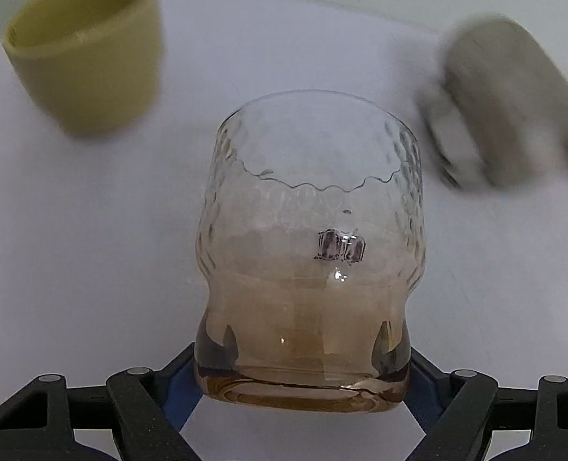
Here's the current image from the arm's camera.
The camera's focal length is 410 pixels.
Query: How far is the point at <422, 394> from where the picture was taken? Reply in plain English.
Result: Depth: 4 inches.
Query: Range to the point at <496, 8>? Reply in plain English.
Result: Somewhere near 10 inches.
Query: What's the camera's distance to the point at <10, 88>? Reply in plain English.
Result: Roughly 10 inches from the viewpoint.
